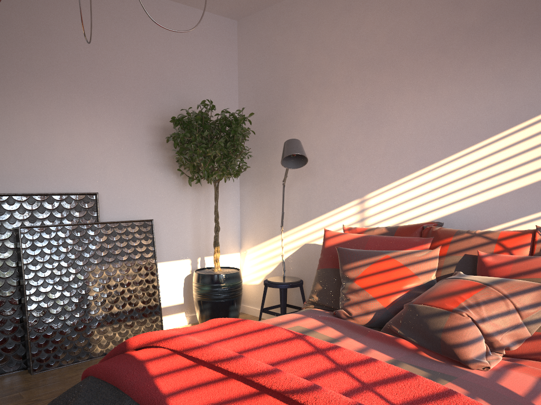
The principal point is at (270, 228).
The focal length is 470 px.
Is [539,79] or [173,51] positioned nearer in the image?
[539,79]

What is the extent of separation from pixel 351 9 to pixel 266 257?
226 centimetres

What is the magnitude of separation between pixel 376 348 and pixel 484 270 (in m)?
0.79

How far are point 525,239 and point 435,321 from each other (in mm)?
907

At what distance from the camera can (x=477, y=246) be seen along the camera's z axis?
2655 mm

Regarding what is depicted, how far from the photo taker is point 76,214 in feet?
11.6

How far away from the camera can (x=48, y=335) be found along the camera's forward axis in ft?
10.8

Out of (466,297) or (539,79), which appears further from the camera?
(539,79)

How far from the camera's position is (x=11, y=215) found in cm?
325

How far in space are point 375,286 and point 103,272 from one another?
2.11 meters

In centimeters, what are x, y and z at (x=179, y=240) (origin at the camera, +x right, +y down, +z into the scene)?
(-83, 11, 428)

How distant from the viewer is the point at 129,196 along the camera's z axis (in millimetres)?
3926

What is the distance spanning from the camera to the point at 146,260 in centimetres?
384

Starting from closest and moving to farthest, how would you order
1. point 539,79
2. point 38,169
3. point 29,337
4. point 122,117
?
1. point 539,79
2. point 29,337
3. point 38,169
4. point 122,117

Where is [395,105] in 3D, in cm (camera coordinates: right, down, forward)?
(90, -88, 337)

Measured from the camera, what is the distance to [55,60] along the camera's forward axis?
3473mm

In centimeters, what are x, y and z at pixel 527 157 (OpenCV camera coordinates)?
(151, -41, 275)

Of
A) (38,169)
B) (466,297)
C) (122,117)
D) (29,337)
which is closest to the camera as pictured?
(466,297)

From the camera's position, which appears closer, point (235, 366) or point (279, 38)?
point (235, 366)

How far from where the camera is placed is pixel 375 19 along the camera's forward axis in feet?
11.3

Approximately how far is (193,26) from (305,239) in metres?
2.20

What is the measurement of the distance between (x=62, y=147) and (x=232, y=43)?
199 centimetres

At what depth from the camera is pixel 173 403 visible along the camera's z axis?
1.62 m
